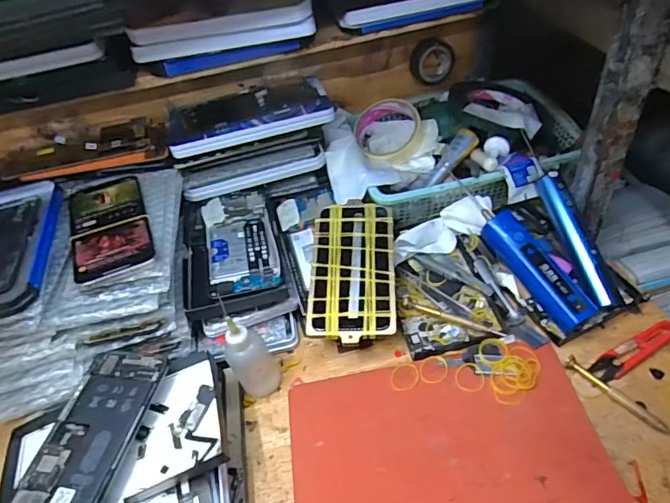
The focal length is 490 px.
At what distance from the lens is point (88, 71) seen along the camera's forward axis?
48.0 centimetres

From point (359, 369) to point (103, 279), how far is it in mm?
245

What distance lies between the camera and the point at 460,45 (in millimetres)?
611

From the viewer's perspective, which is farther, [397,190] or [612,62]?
[397,190]

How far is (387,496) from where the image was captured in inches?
15.21

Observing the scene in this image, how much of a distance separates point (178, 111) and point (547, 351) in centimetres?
47.5

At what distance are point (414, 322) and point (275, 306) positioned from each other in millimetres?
142

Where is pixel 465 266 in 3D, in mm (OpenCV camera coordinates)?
(147, 16, 545)

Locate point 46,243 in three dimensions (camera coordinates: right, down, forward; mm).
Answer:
(-261, -7, 457)

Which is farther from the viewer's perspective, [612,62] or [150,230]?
[150,230]

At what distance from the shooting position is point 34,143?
1.897ft

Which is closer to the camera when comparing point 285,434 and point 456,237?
point 285,434

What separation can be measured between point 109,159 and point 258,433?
33.8 centimetres

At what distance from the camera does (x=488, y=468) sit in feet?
1.29

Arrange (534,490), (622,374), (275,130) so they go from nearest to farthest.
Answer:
(534,490) → (622,374) → (275,130)

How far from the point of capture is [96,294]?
1.430ft

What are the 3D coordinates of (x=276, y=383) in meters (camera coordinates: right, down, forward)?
(-0.056, 0.127, 0.479)

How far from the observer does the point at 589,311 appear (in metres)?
0.45

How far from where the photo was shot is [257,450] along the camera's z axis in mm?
437

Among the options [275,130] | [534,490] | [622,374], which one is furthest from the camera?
[275,130]

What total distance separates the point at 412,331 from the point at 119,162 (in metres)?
0.37

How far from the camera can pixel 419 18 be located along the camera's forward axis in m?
0.53

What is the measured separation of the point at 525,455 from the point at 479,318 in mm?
139
